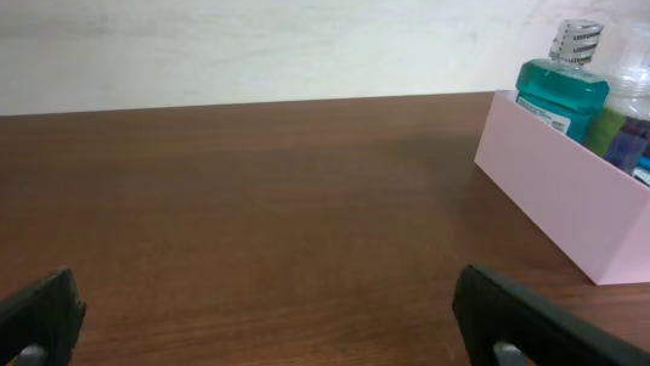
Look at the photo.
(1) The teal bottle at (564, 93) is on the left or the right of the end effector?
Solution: Right.
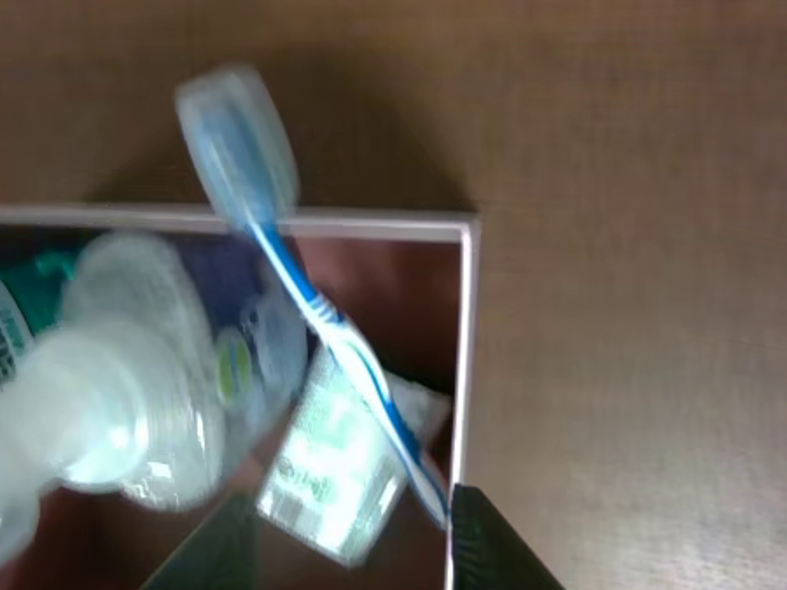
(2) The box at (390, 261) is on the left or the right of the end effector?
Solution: Right.
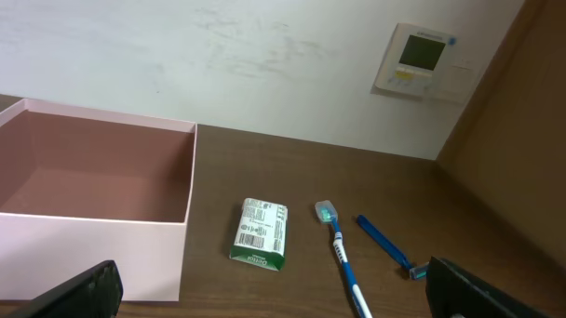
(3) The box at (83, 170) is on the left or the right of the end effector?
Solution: Left.
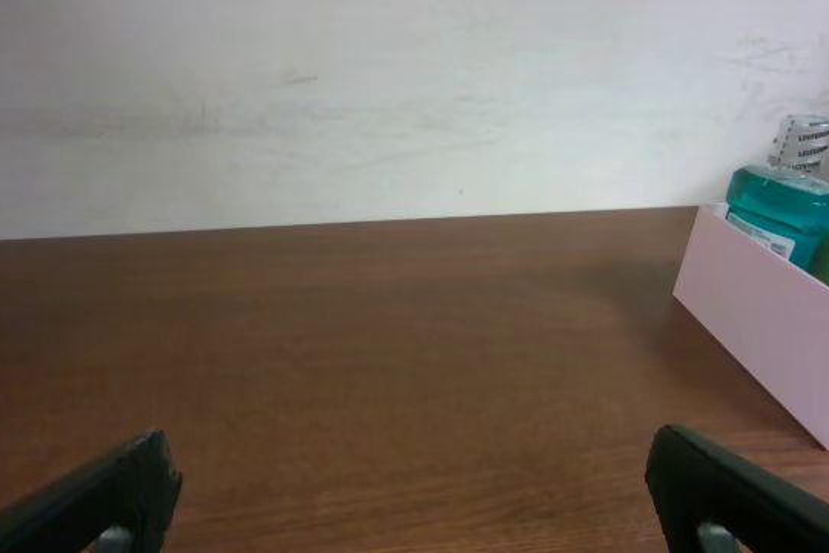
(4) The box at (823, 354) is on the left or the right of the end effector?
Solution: Right.
